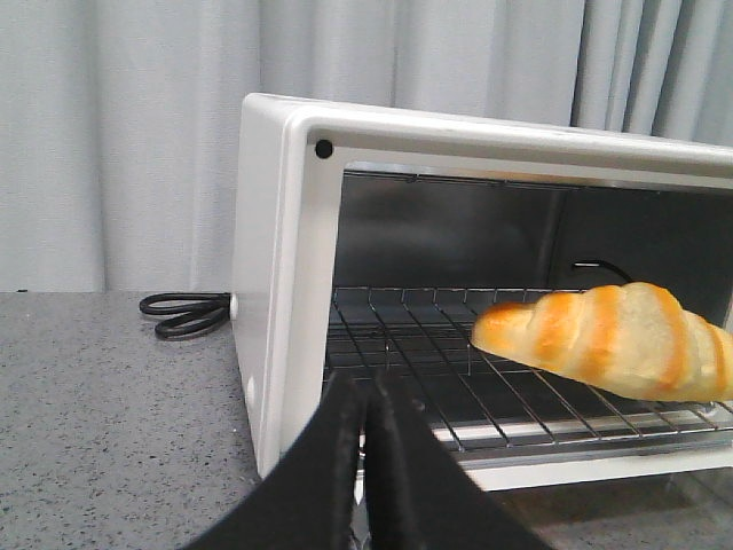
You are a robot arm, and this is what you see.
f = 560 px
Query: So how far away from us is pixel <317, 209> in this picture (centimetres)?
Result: 24.6cm
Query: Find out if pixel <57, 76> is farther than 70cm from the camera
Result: no
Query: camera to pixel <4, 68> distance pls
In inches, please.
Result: 20.3in
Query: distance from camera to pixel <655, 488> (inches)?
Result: 14.0in
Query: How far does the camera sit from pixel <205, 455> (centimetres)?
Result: 35.9cm
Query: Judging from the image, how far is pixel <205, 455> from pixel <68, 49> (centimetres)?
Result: 39.4cm
